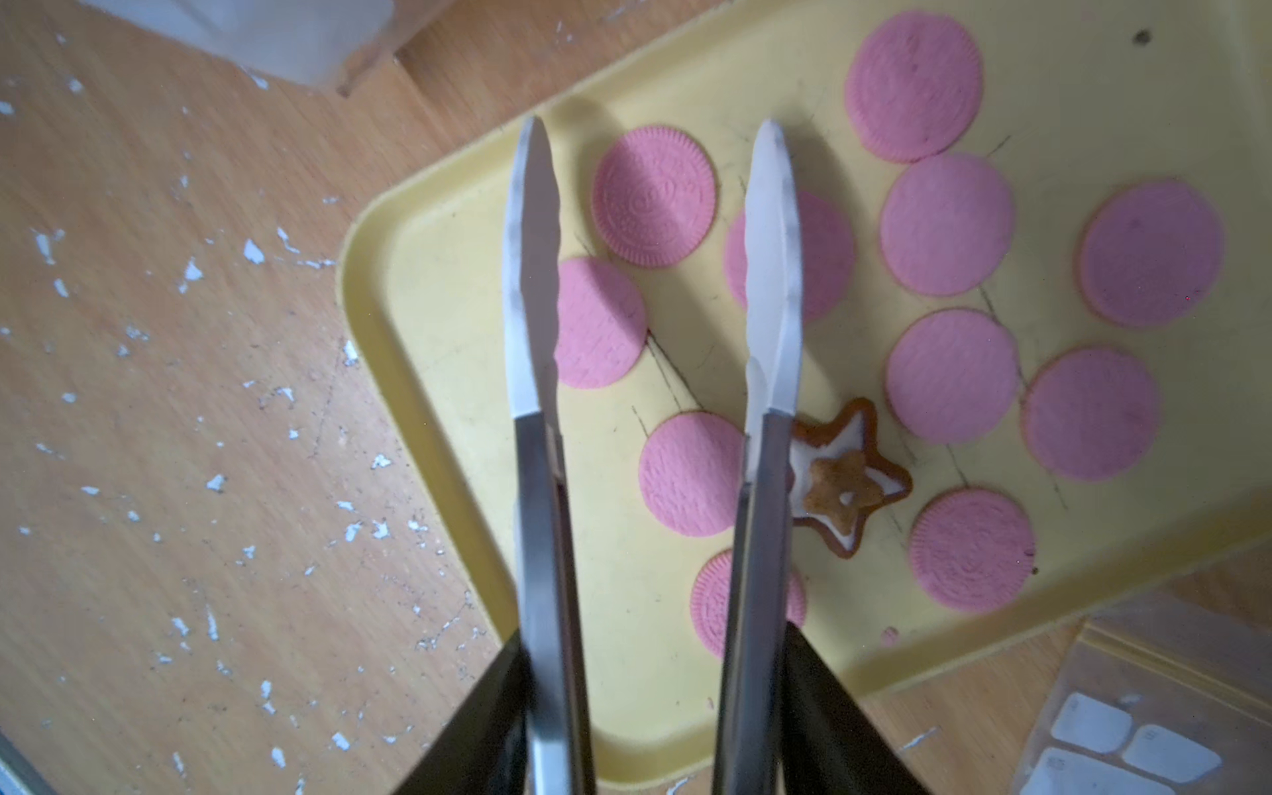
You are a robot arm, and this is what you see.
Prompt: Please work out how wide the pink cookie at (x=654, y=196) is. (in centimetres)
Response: 4.3 centimetres

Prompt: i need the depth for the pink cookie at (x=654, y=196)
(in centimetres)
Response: 15.3 centimetres

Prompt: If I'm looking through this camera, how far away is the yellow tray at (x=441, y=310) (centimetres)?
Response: 16.2 centimetres

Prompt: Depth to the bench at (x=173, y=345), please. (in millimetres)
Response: 171 millimetres

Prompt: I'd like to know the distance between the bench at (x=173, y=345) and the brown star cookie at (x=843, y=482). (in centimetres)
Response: 25.1 centimetres

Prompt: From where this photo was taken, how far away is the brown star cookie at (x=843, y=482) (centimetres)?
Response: 14.4 centimetres

